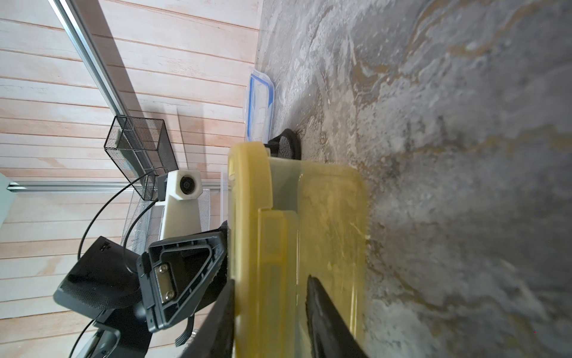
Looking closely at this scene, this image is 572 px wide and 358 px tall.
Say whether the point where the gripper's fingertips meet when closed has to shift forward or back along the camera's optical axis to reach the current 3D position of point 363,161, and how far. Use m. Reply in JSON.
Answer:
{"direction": "forward", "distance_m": 0.021}

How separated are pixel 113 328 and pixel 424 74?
1.156ft

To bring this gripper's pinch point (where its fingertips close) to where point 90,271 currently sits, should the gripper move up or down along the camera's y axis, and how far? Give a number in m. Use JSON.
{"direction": "down", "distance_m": 0.050}

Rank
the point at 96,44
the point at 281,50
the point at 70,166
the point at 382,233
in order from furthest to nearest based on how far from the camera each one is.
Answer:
1. the point at 70,166
2. the point at 96,44
3. the point at 281,50
4. the point at 382,233

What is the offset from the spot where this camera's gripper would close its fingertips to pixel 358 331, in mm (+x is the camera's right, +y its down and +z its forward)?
(50, 37, 25)

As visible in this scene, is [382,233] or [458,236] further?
[382,233]

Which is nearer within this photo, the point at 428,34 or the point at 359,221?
the point at 428,34

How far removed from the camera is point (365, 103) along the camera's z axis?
11.4 centimetres

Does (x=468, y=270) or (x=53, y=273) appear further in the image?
(x=53, y=273)

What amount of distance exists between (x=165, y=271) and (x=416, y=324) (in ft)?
0.601

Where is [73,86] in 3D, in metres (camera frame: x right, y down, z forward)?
(-0.553, -0.231, 0.548)

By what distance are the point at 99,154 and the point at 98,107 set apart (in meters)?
0.244

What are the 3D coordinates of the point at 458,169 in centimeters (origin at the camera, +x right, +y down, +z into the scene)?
(6.4, -0.2, 6.9)

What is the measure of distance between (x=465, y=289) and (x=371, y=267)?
45 millimetres

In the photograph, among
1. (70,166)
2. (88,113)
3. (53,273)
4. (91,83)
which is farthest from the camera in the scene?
(70,166)

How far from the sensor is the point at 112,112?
57.5cm

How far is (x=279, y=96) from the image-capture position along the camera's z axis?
0.952 ft

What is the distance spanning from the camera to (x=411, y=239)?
3.42 inches

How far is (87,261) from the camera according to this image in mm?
227

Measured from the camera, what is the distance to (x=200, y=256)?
0.180 m

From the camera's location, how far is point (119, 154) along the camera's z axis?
0.571 meters

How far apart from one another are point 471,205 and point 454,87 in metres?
0.038

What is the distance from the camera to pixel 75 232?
0.806 m

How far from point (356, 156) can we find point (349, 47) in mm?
66

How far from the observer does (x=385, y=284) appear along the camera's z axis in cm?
10.1

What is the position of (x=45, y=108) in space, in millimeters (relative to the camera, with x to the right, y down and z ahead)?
(-683, -189, 595)

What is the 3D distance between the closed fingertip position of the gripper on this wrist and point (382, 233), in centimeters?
6.0
